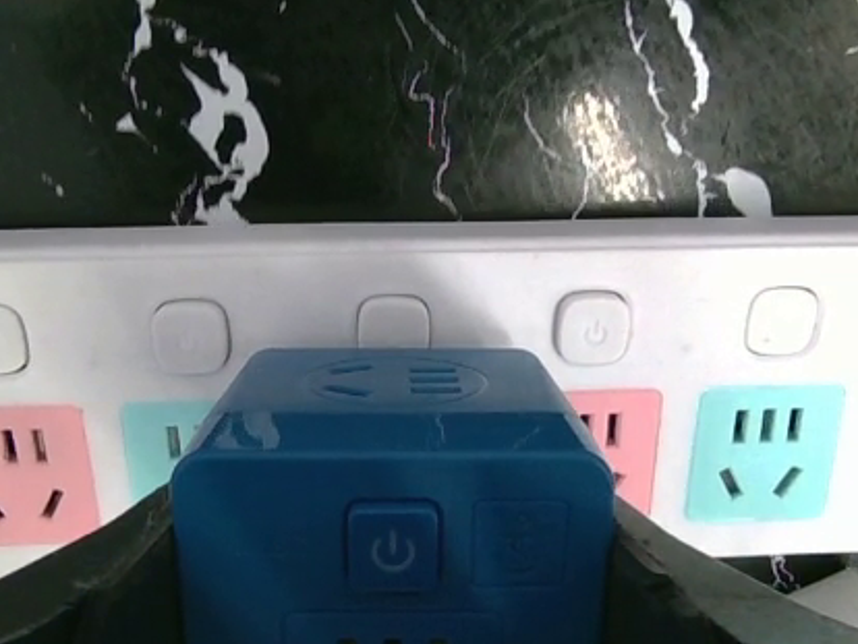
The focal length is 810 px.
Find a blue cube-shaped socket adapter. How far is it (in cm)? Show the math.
Position in the image: (394, 514)
Edges: (183, 582), (604, 582)
Span in the image = 604 - 183 = 421 px
Actual span ~ 5.8 cm
Distance from the camera = focal length * actual span / span in the image = 810 * 5.8 / 421 = 11.2 cm
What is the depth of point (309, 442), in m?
0.11
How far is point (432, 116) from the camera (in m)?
0.18
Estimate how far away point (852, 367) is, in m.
0.18
